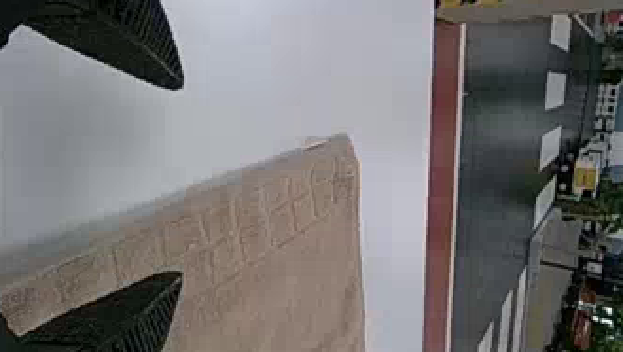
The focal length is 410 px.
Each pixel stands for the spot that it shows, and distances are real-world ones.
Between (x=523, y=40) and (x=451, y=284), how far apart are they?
2.866 m

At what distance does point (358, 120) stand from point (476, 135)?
3.239 m

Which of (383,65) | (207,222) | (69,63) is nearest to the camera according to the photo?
(69,63)

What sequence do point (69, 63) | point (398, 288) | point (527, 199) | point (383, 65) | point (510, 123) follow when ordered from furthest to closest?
point (527, 199), point (510, 123), point (398, 288), point (383, 65), point (69, 63)

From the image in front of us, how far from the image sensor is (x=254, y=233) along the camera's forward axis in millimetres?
321

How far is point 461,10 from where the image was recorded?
2.281 metres

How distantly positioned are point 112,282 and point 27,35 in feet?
0.453

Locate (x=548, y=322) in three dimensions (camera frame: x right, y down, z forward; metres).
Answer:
(5.108, 3.169, 8.428)

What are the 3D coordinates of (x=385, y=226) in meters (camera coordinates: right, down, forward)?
(0.093, 0.063, 0.509)

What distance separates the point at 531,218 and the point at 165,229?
6.707 metres

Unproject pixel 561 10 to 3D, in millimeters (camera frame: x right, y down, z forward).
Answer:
(1391, -923, 2181)

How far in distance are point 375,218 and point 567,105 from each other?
8666mm

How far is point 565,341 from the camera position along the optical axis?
8968mm

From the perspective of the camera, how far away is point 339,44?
0.405m

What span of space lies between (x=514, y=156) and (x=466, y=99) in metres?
1.959

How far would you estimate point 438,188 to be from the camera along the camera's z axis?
2785mm

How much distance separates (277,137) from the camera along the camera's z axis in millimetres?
353

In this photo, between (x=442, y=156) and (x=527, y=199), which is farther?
(x=527, y=199)

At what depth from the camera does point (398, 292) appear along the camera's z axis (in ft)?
1.835

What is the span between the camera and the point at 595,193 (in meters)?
7.531

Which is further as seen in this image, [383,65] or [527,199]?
[527,199]

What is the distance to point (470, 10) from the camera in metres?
2.275

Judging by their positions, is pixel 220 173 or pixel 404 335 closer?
pixel 220 173
